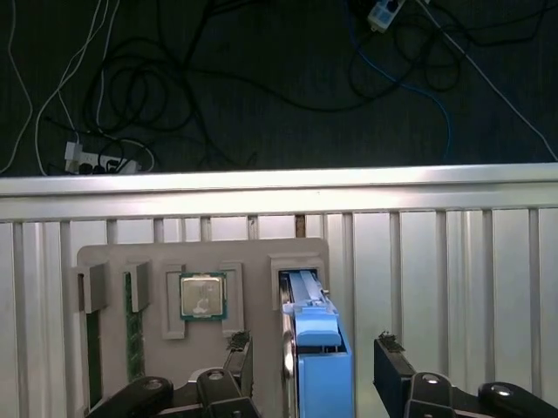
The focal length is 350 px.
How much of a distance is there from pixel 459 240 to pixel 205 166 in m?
0.900

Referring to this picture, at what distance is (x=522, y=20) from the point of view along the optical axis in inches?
43.04

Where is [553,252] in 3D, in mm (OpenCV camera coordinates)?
(234, 33, 291)

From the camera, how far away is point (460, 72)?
3.583 ft

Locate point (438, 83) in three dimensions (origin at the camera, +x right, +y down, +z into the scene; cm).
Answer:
(50.8, -41.5, 109.1)

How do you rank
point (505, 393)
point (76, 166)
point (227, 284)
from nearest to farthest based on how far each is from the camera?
point (505, 393)
point (227, 284)
point (76, 166)

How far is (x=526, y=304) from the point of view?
291 millimetres

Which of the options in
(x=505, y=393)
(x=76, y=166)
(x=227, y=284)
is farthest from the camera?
(x=76, y=166)

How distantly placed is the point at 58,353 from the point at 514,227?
1.311 ft

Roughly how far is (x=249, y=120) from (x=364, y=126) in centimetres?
36.1

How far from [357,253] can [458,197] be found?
9.8 cm

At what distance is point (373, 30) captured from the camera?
1.085 metres

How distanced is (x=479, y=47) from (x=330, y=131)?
0.556 m

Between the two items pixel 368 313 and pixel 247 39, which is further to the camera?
pixel 247 39

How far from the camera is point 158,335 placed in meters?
0.282

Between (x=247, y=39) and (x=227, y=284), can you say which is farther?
(x=247, y=39)

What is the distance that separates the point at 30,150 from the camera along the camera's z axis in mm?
1102

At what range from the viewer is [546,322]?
29.1 cm

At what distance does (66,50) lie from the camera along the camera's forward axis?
1.092 m

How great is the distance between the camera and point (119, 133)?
1.089m

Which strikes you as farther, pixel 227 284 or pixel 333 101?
pixel 333 101

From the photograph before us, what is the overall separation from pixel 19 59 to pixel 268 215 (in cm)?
126.1

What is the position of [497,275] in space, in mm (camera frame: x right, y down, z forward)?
(186, 53, 290)
